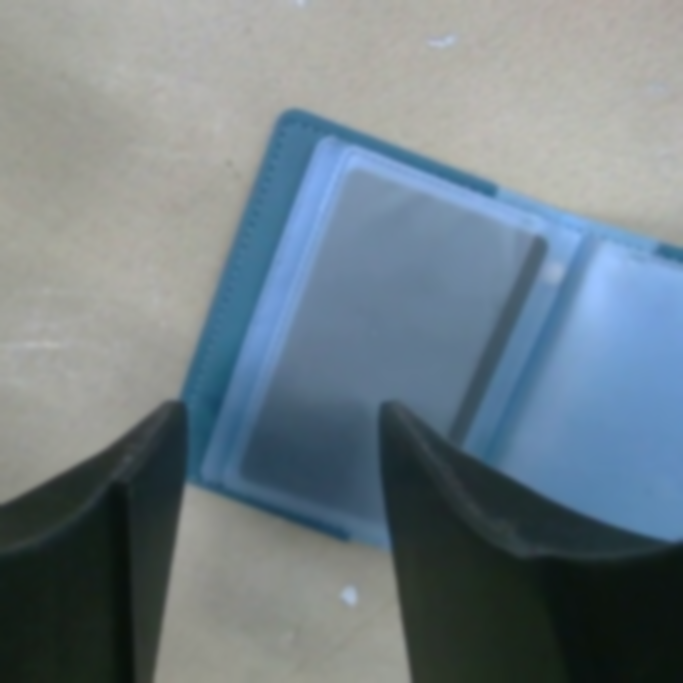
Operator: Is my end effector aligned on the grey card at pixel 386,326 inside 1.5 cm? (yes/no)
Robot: No.
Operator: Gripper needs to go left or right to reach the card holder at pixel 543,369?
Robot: Right.
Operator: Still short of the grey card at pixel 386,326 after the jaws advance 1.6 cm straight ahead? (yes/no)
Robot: Yes.
